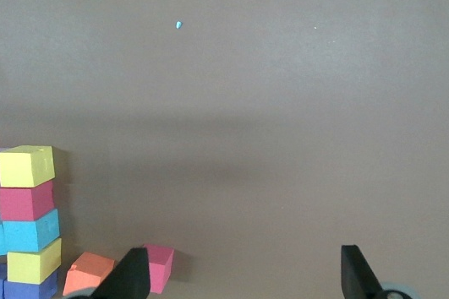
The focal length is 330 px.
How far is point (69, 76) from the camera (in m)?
0.599
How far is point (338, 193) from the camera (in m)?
0.633
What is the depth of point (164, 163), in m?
0.626
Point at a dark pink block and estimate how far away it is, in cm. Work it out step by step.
Location: (20, 203)
Edges: (24, 188), (29, 221)
Span in pixels = sqrt((29 - 24)^2 + (221 - 188)^2) = 33 px
Real span: about 6.1 cm
Distance = focal length * real span / span in pixels = 330 * 6.1 / 33 = 61.0 cm
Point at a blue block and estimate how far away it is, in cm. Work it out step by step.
Location: (24, 236)
Edges: (29, 221), (37, 250)
Span in pixels = sqrt((37 - 29)^2 + (250 - 221)^2) = 30 px
Real span: about 5.7 cm
Distance = focal length * real span / span in pixels = 330 * 5.7 / 30 = 62.7 cm
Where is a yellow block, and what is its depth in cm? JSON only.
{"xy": [25, 165], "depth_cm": 56.6}
